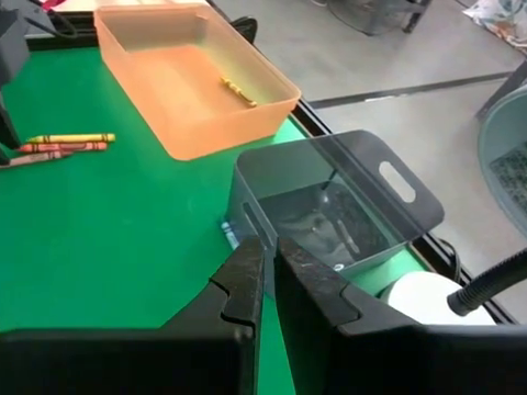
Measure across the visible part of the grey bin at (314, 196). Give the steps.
Actual size ≈ 21.6 cm
Edges: (231, 230), (421, 182)
Apparent size = √((421 - 231)² + (230 - 182)²) = 196 px
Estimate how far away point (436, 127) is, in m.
2.377
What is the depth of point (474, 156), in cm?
226.8
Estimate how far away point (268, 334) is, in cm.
32.2
